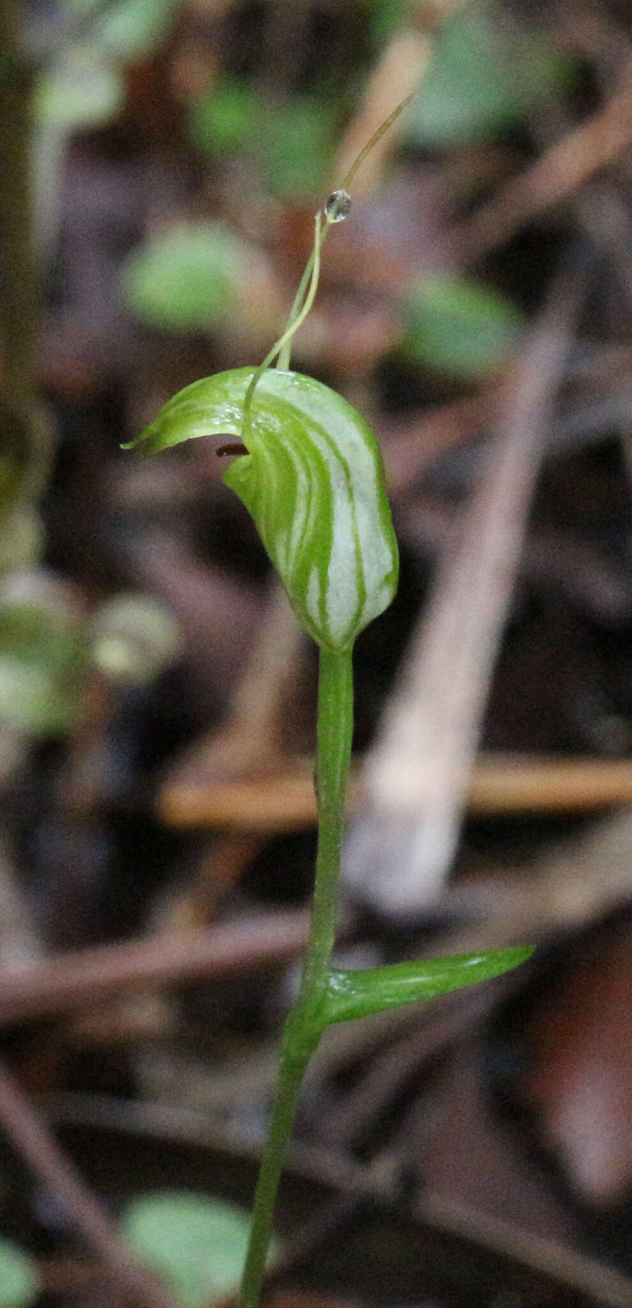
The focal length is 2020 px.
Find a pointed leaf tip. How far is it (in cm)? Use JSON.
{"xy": [411, 981], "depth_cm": 11.3}
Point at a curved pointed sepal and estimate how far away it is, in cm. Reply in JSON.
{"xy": [301, 491], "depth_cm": 11.0}
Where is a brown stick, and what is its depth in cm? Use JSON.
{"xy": [458, 650], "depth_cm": 18.9}
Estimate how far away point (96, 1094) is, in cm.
16.3
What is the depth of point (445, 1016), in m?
0.167
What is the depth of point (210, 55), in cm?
28.0
